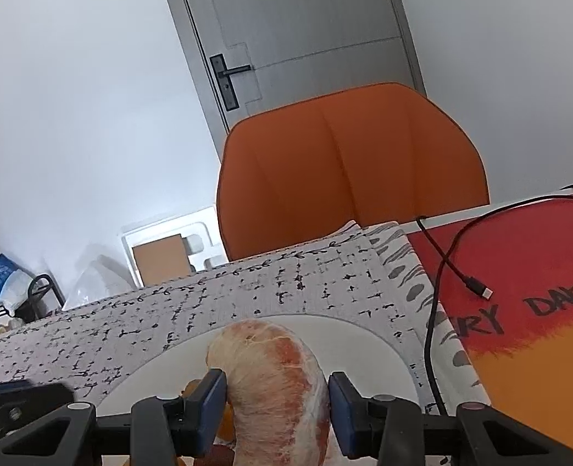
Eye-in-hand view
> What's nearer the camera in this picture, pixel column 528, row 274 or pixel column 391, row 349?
Pixel column 391, row 349
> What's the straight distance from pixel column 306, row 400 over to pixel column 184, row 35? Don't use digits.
One hundred sixty-three centimetres
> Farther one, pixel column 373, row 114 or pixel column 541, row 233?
Pixel column 373, row 114
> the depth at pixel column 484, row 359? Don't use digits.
Twenty-four centimetres
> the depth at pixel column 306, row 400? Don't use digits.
Twelve centimetres
